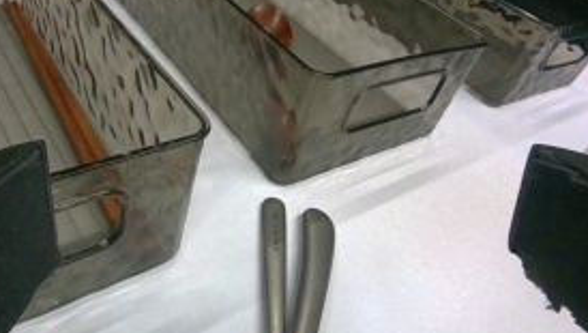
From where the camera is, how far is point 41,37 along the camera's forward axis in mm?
298

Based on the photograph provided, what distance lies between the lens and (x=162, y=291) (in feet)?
0.66

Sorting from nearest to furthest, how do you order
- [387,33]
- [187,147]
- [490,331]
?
[187,147], [490,331], [387,33]

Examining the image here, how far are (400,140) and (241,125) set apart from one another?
11.4 cm

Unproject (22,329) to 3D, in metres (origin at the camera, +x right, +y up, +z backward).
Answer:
(-0.104, -0.063, -0.170)

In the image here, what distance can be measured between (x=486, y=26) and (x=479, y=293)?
0.24m

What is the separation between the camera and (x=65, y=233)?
203mm

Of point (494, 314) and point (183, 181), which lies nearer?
point (183, 181)

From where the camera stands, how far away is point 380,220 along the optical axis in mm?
274

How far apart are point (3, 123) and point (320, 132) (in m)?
0.17

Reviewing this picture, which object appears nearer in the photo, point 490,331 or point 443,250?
point 490,331

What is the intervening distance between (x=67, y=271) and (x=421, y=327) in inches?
6.30

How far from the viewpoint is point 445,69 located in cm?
29.5

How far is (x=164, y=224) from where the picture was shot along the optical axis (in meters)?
0.19

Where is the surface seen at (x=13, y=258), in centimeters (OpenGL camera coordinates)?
(-4.4, -1.5, -6.9)

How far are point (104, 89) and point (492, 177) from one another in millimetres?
261

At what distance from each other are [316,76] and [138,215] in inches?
4.08

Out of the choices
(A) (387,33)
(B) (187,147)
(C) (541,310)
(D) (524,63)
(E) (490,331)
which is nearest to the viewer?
(B) (187,147)

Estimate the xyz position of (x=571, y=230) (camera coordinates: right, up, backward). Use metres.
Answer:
(0.043, -0.010, -0.079)

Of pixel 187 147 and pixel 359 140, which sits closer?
pixel 187 147

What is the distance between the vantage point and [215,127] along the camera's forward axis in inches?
11.46

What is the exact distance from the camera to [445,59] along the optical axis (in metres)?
0.28

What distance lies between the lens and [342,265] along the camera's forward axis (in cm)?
24.3
